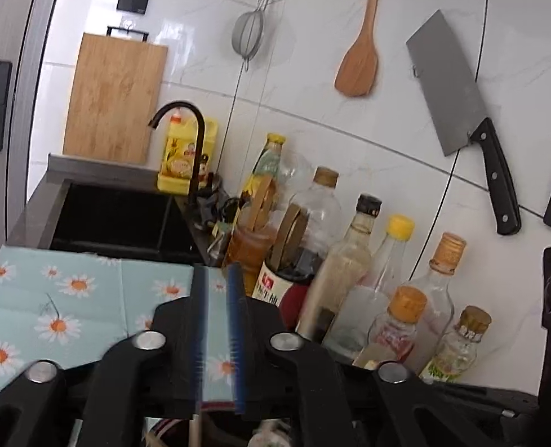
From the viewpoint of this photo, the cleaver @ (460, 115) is 358 mm away.
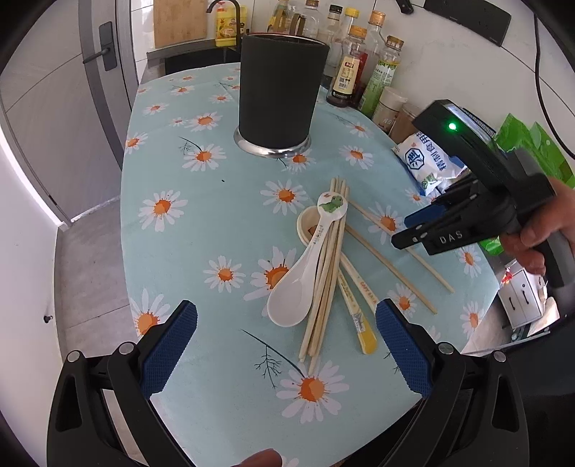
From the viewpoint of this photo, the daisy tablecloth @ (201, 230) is 222 mm away.
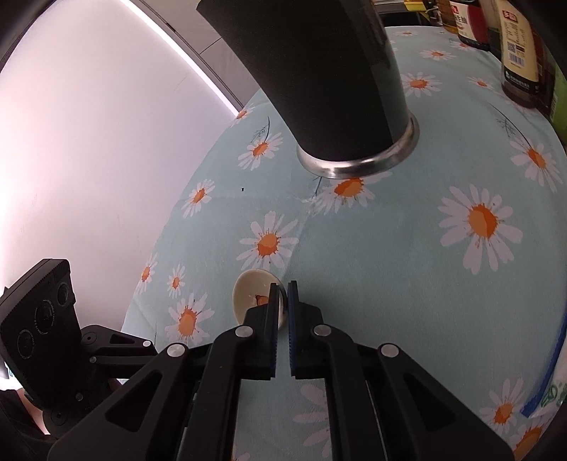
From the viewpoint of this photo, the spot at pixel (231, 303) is 160 mm away.
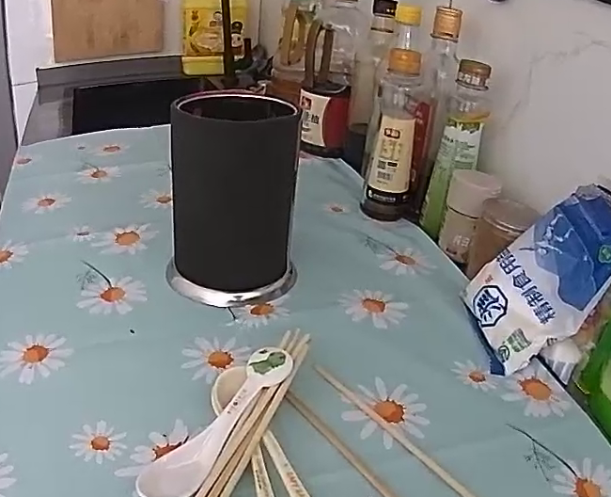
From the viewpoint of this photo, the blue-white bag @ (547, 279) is 474 mm away.
